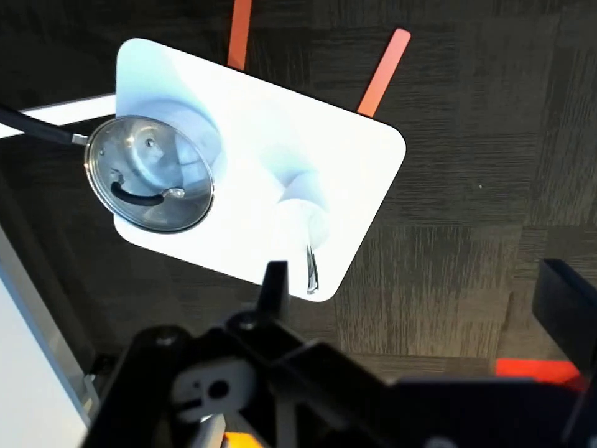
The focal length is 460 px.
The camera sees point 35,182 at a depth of 176.6 cm.
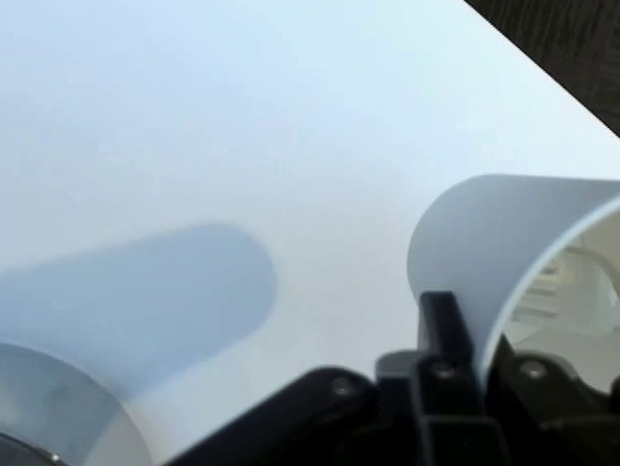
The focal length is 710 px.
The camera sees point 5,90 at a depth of 32.0 cm.
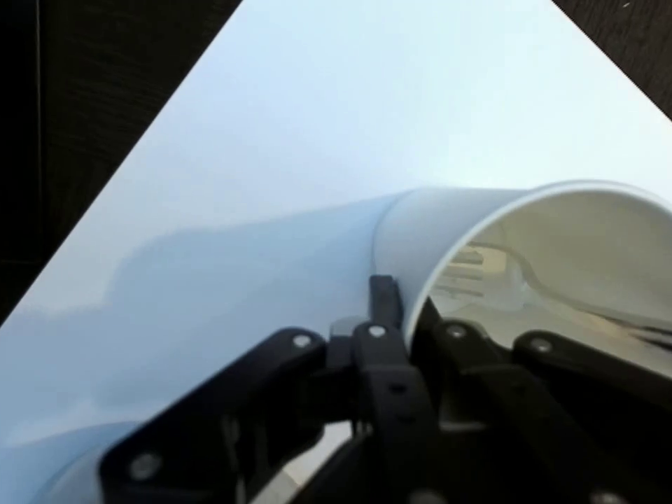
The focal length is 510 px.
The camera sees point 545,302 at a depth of 23.0 cm.
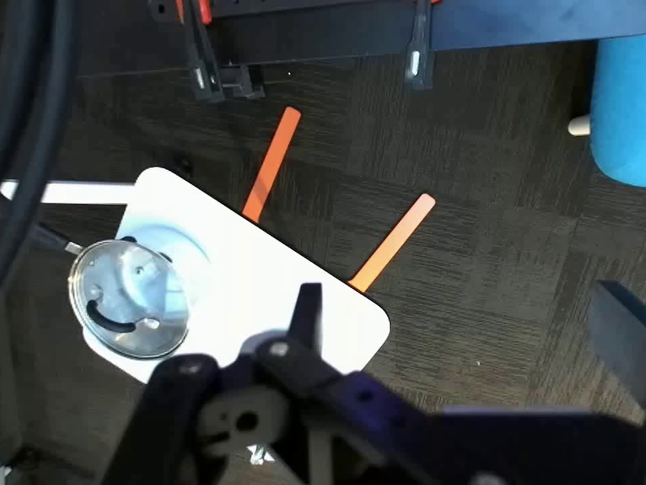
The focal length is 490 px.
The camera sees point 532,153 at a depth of 125.3 cm.
